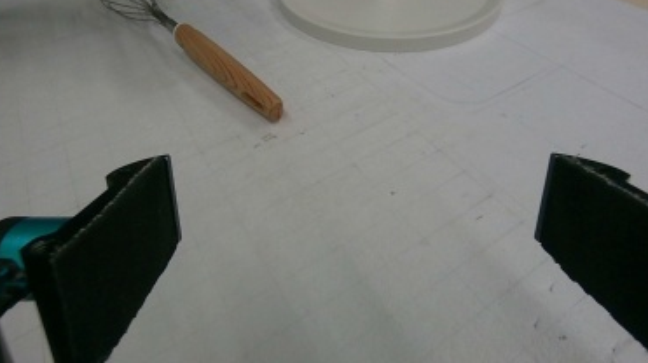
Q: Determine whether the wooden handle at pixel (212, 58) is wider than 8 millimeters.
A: Yes.
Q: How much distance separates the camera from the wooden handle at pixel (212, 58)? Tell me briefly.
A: Maybe 266 millimeters.
